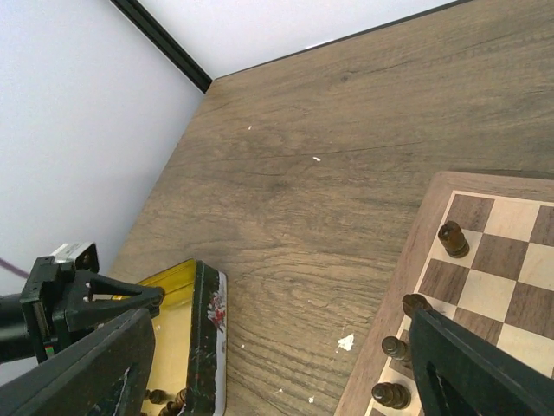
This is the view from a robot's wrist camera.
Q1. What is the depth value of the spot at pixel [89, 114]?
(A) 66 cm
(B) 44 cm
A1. (A) 66 cm

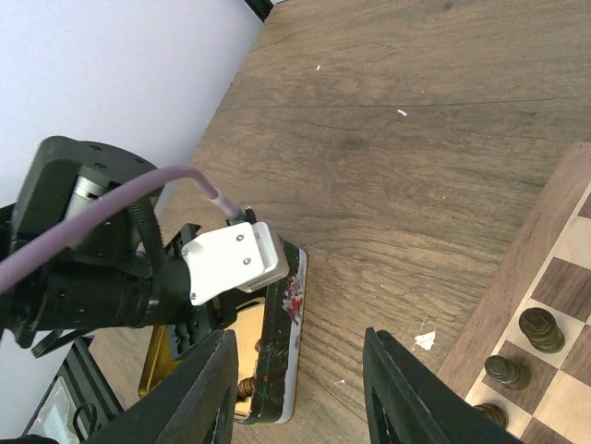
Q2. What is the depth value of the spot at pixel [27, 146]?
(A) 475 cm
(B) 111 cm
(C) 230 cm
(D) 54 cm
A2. (D) 54 cm

